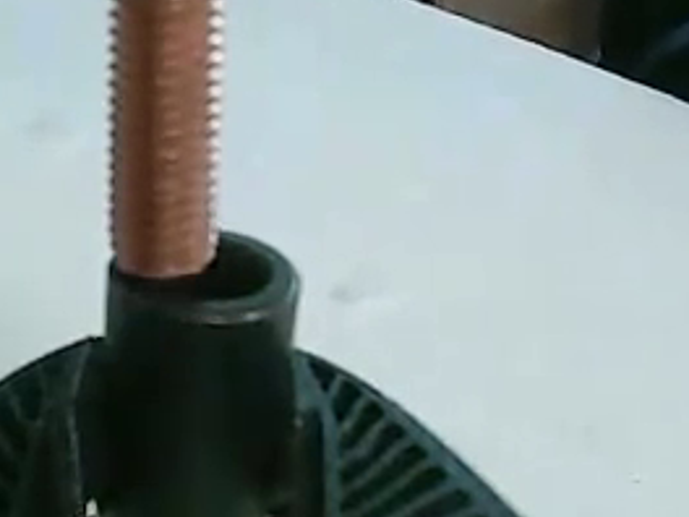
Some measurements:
Q1. Depth comparison between the surface at [523, 189] and the black sleeve at [194, 437]: which is farther? Use a full sentence.
A1. Between the black sleeve at [194, 437] and the surface at [523, 189], the one that lies farther from the camera is the surface at [523, 189].

Q2. Depth comparison between the surface at [178, 56] and the surface at [601, 434]: which is farther? Use a full sentence.
A2. Between the surface at [601, 434] and the surface at [178, 56], the one that lies farther from the camera is the surface at [601, 434].

Q3. Depth comparison between the surface at [176, 265] and the surface at [627, 510]: which is farther? Use a full sentence.
A3. Between the surface at [627, 510] and the surface at [176, 265], the one that lies farther from the camera is the surface at [627, 510].

Q4. Depth comparison between the surface at [233, 66] and the surface at [567, 372]: which is farther? Use a full sentence.
A4. Between the surface at [567, 372] and the surface at [233, 66], the one that lies farther from the camera is the surface at [233, 66].

Q5. What is the direct line distance between the black sleeve at [194, 437] and the surface at [567, 372]? A rough figure will do. Use a full sentence.
A5. A string stretched from the black sleeve at [194, 437] to the surface at [567, 372] would measure 236 mm.

